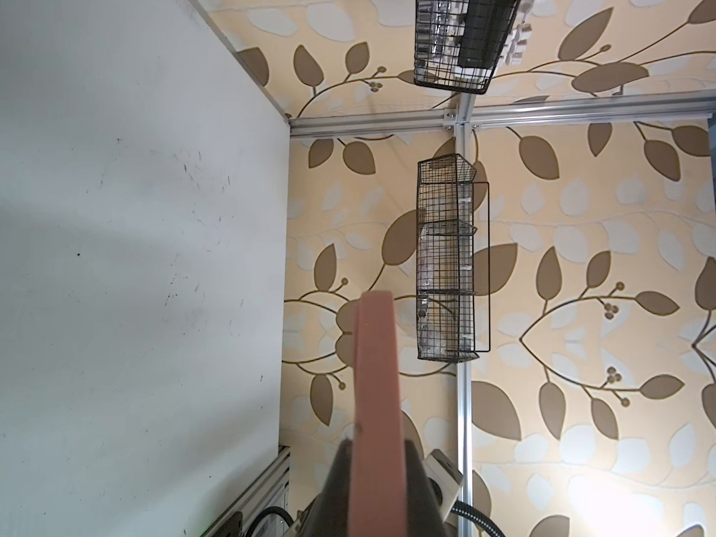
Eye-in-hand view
[INFO] deeper of point column 83, row 165 and point column 379, row 308: point column 83, row 165
[INFO] Distance (point column 83, row 165, point column 322, row 125) (centimetres): 57.8
[INFO] nearest to cam (point column 90, row 356|point column 422, row 220): point column 90, row 356
[INFO] farther one between point column 322, row 125 and point column 446, row 243: point column 322, row 125
[INFO] sensor-to-point column 113, row 240 distance (centimetres): 36.5
[INFO] distance from point column 446, row 243 to point column 379, row 308 (centimetres): 65.5
